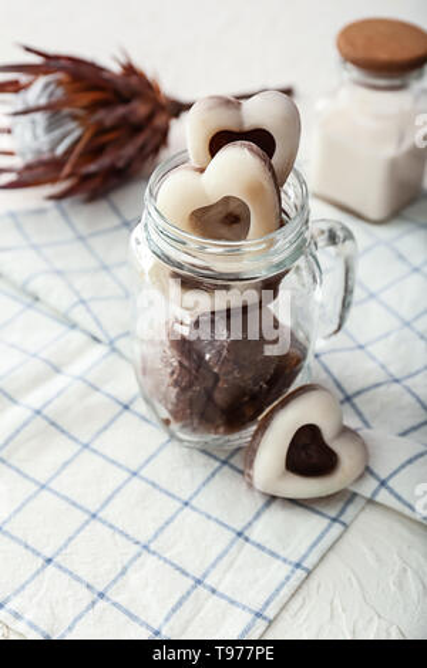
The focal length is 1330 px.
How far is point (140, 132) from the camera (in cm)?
78.2
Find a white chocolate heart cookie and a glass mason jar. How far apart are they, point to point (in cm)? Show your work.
White chocolate heart cookie: at (222, 194), depth: about 55.0 cm
Glass mason jar: at (232, 314), depth: about 58.0 cm
Offset in the image plane: about 5.0 cm
Depth offset = 58.0 - 55.0 = 3.0 cm
Total distance = sqrt(offset in the image plane^2 + depth offset^2) = sqrt(5.0^2 + 3.0^2) = 5.8 cm
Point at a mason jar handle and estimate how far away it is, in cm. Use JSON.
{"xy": [348, 269], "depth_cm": 64.3}
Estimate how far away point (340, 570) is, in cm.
59.1
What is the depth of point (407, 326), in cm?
70.5
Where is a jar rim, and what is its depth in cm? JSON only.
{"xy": [241, 249], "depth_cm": 56.2}
